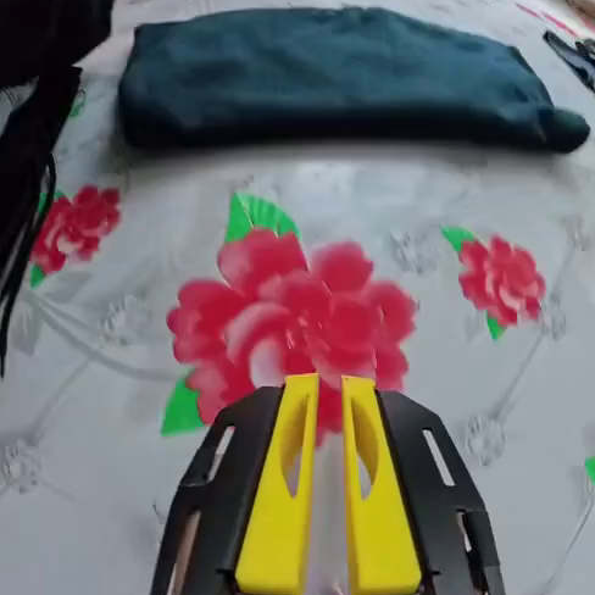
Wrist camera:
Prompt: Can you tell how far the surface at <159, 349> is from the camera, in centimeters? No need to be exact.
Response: I'd say 18 centimeters.

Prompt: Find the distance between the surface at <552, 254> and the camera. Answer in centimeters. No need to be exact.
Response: Somewhere near 23 centimeters.

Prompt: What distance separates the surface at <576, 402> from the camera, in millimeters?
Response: Maybe 180 millimeters.

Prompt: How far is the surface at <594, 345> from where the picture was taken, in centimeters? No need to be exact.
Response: Somewhere near 20 centimeters.

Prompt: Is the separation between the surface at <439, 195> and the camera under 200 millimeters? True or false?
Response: false

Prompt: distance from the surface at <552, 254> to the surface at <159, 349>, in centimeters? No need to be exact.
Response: I'd say 29 centimeters.

